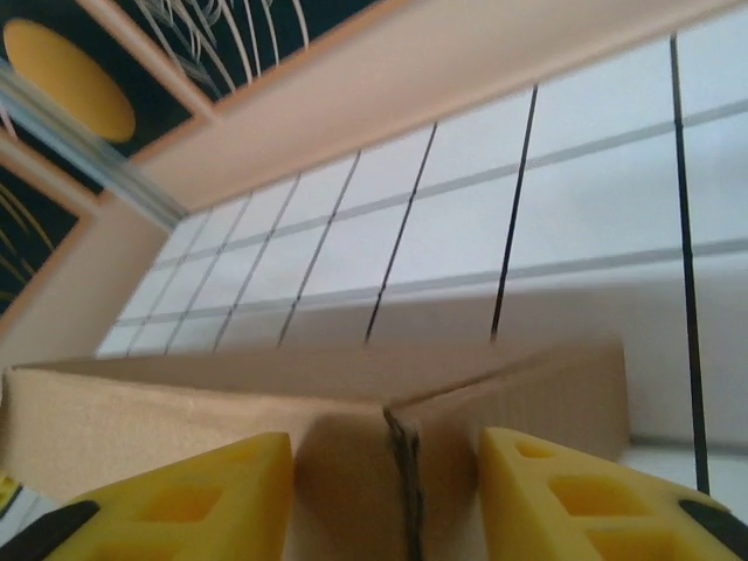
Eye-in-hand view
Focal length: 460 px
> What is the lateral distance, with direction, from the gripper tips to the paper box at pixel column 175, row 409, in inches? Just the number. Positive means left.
+2.2
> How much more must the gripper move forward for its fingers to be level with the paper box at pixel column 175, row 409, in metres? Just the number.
0.029
